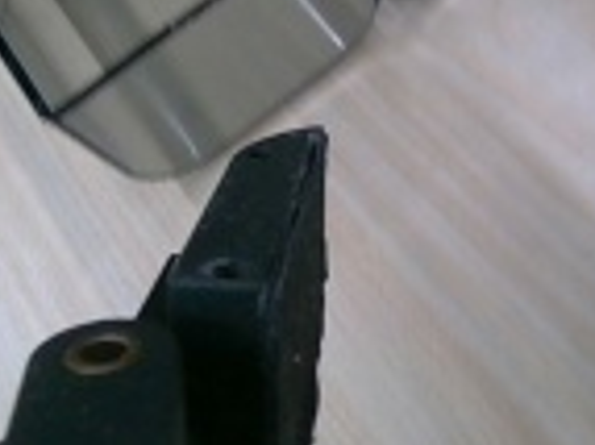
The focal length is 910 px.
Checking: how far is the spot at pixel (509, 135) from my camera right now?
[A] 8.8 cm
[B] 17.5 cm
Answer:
B
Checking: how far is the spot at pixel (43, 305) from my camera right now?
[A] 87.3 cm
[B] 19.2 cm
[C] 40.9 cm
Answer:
B
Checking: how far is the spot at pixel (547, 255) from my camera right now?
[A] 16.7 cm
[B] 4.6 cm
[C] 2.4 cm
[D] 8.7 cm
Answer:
A
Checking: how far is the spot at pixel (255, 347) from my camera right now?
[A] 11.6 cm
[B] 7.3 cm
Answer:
B
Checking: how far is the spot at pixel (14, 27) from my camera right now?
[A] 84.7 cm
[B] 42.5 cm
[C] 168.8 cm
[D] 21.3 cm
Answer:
D
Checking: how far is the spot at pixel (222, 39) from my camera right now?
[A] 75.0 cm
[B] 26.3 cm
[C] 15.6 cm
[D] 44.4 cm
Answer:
C
